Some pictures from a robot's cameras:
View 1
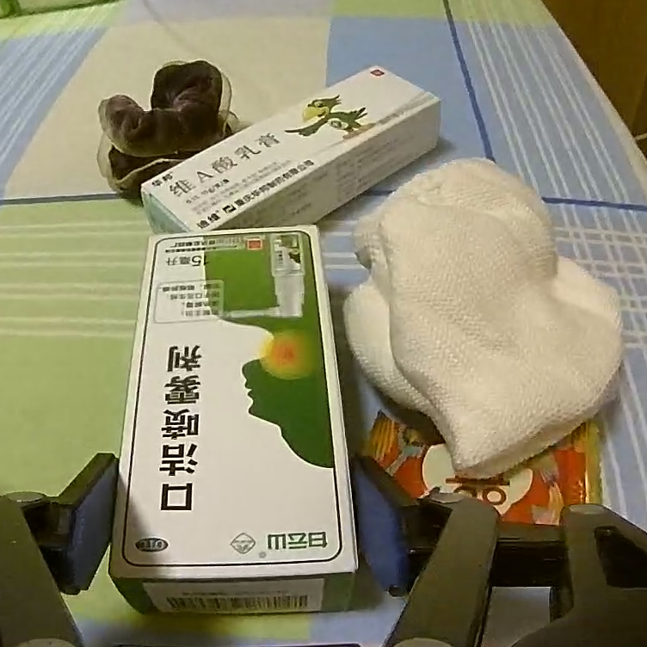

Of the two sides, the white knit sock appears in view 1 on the right.
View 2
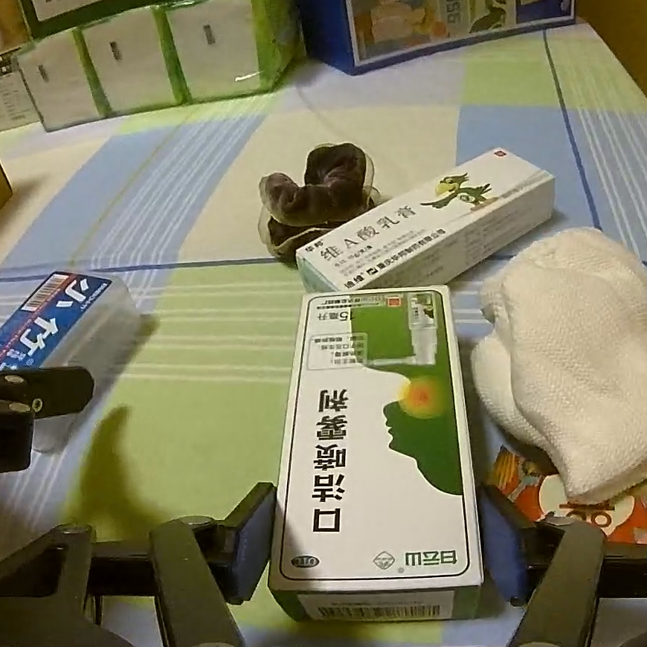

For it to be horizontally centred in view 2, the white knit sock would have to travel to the left.
